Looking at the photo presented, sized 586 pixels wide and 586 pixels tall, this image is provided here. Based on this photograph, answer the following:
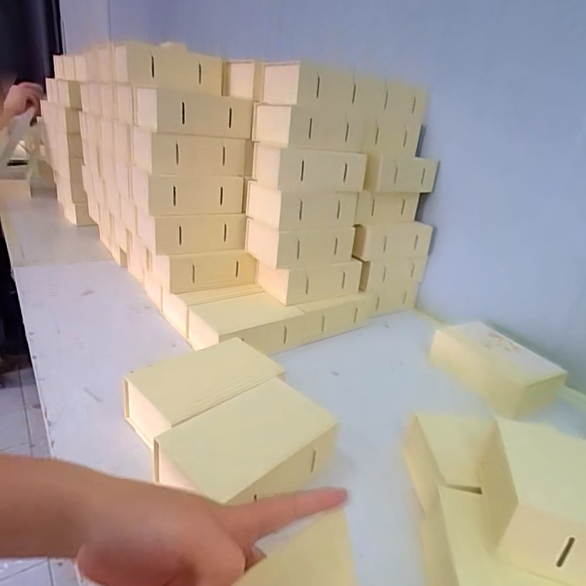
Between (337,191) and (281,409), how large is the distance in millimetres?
384

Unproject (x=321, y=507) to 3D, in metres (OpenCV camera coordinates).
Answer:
(0.018, 0.132, 0.257)

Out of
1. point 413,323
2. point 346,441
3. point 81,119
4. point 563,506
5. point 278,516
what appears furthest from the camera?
point 81,119

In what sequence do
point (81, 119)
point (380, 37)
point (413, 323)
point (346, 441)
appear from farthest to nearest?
point (81, 119) > point (413, 323) > point (380, 37) > point (346, 441)

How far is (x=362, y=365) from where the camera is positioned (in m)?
0.653

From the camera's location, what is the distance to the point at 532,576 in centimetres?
30.4

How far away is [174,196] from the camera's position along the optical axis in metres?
0.646

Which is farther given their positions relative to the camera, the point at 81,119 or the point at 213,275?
the point at 81,119

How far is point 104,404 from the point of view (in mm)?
522

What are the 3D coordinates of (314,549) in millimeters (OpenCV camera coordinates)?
(14, 161, 262)

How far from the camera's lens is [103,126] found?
81.3cm

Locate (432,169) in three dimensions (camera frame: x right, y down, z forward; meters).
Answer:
(0.273, -0.243, 0.817)

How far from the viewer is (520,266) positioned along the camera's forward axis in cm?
74.4

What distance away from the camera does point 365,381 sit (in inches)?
24.89

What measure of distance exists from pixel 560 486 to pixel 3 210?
139.9 cm

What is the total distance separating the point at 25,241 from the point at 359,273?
91.3 centimetres

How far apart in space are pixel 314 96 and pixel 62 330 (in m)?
0.541

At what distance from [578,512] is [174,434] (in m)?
0.334

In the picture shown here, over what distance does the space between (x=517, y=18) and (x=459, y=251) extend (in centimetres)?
39.5

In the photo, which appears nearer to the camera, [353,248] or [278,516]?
[278,516]

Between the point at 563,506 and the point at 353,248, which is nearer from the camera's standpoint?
the point at 563,506

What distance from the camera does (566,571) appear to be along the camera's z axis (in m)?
0.301

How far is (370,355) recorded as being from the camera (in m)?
0.673
